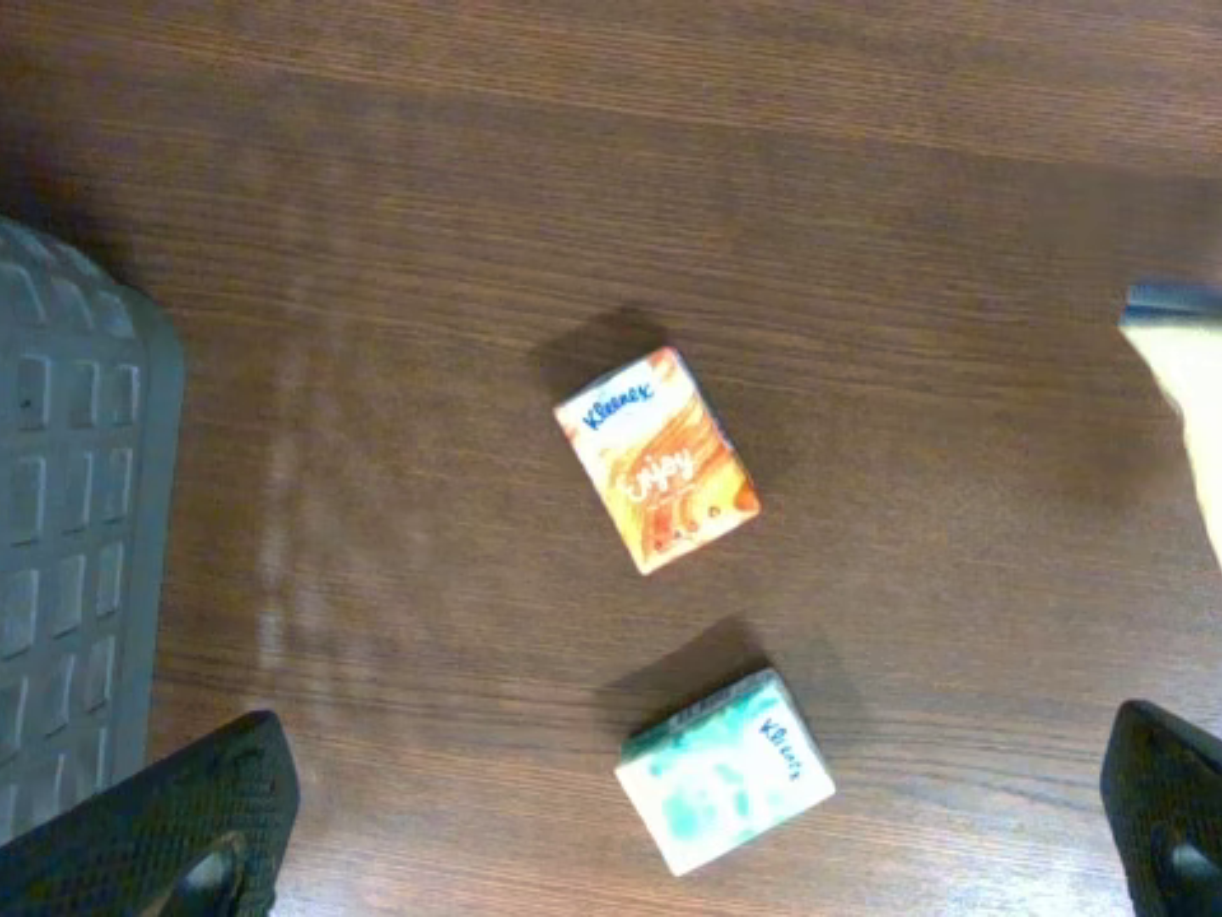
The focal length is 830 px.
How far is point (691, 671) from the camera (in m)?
0.353
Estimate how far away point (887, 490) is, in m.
0.345
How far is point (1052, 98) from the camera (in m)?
0.332
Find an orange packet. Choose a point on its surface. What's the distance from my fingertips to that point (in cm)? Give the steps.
Where the fingertips would meet: at (697, 752), depth ≈ 9.5 cm
Orange packet: at (642, 431), depth ≈ 31.9 cm
Ahead = object depth − fingertip depth = 31.9 − 9.5 = 22.4 cm
Right of the fingertips ≈ -2.3 cm
Down from the fingertips ≈ -4.5 cm
Distance = √(ahead² + right² + down²) = √(22.4² + (-2.3)² + (-4.5)²) = 23.0 cm
